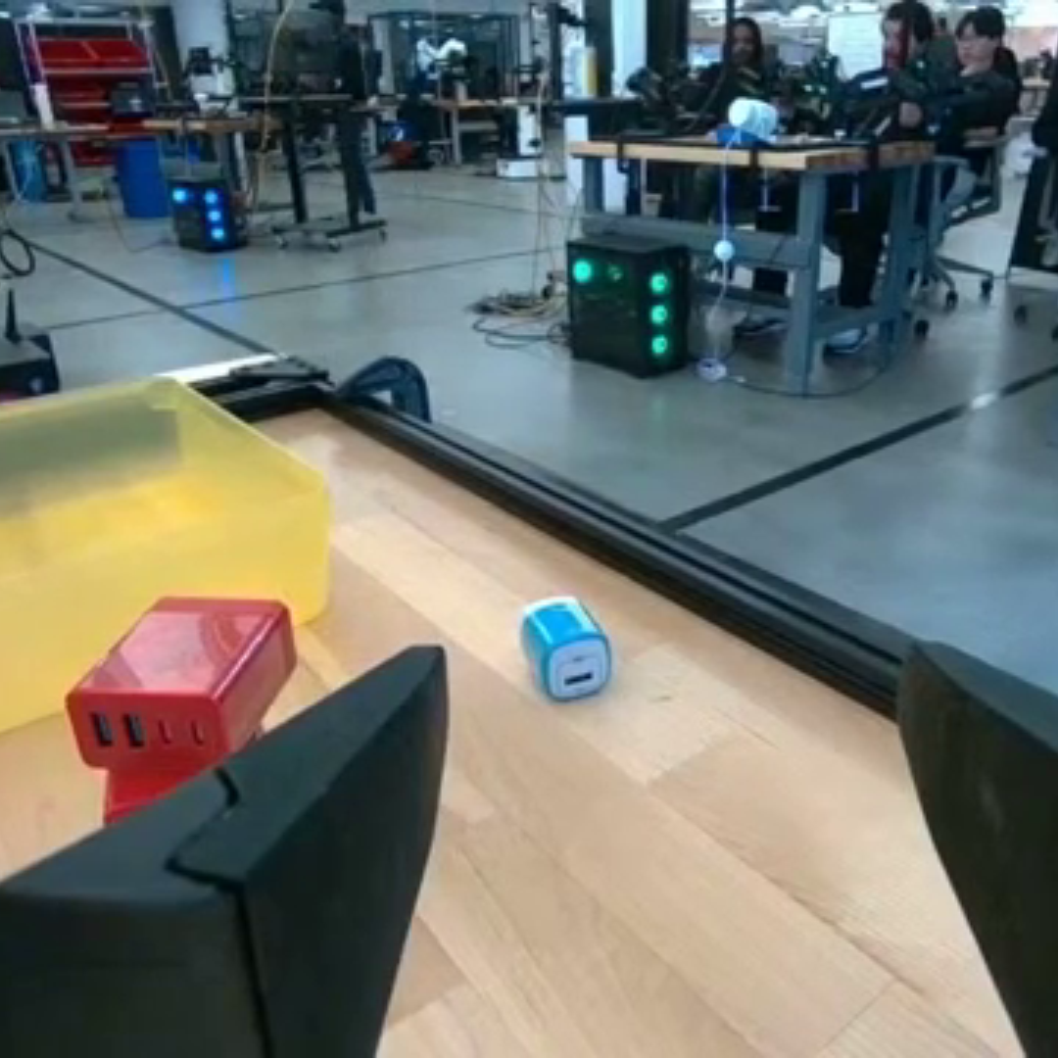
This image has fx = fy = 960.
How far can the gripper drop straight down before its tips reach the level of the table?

173 mm

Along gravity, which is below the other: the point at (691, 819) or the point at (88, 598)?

the point at (691, 819)

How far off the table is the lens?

239 mm

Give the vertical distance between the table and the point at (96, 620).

30 mm

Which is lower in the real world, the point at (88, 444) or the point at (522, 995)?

the point at (522, 995)

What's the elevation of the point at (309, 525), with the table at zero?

45 mm

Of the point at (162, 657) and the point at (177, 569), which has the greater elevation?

the point at (162, 657)

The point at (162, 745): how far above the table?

67 mm

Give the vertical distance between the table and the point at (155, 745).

68 mm

